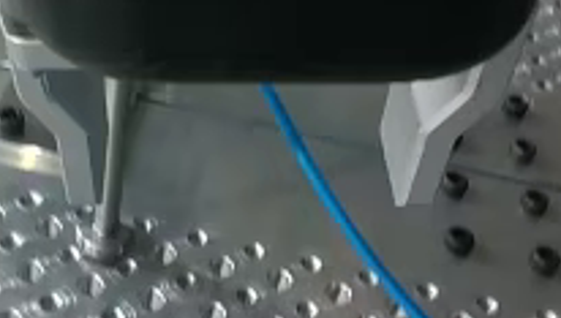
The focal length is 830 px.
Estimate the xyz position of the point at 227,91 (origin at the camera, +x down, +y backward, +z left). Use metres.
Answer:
(-0.029, -0.351, 0.022)

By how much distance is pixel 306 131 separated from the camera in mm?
341

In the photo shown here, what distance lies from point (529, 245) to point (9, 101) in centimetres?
20.4

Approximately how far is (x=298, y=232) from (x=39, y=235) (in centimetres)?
9.1

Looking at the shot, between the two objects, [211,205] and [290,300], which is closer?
[290,300]

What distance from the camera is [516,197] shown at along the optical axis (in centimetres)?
33.8

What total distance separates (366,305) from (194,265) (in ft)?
0.19

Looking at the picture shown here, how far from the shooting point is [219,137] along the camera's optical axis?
329mm

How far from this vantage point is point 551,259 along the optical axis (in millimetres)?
309

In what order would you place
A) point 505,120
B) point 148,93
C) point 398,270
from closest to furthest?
point 398,270 < point 148,93 < point 505,120

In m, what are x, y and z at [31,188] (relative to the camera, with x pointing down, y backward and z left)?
(0.011, -0.289, 0.089)

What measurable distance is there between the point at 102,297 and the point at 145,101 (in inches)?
3.93

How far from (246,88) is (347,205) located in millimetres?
73

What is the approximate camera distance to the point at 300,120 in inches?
13.64

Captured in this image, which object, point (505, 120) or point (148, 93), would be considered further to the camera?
point (505, 120)

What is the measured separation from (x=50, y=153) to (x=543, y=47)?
0.25 meters

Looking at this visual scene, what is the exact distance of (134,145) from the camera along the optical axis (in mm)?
315

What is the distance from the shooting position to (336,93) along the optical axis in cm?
36.5

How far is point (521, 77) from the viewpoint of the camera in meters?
0.40

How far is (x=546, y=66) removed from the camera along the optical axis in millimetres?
412

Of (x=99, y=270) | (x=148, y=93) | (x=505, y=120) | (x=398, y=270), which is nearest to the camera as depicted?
(x=99, y=270)

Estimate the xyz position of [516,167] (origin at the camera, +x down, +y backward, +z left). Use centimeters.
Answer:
(0.3, -35.1, -9.5)

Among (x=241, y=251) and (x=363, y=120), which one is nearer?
(x=241, y=251)
